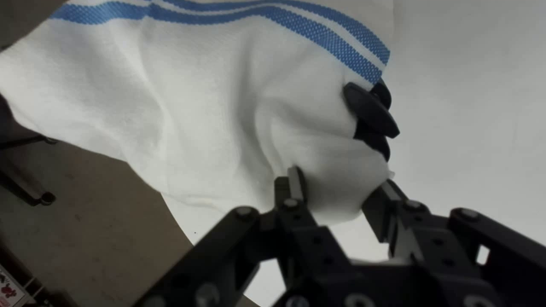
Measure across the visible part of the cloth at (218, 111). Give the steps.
True size ≈ 18.8 cm
Edge pixels: (12, 111), (349, 111)
Apparent size = 349 - 12 = 337 px
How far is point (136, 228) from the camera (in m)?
1.680
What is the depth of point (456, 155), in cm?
41.3
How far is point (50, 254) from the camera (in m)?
1.951
